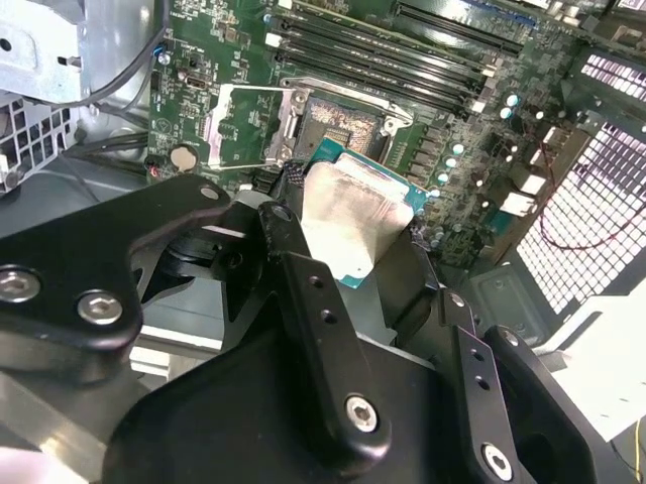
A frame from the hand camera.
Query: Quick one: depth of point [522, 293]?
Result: 29 centimeters.
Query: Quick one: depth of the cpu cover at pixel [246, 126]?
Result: 31 centimeters.
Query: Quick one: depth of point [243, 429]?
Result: 6 centimeters.
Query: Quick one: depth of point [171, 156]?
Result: 32 centimeters.
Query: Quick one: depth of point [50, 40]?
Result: 20 centimeters.
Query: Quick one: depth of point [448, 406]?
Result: 8 centimeters.
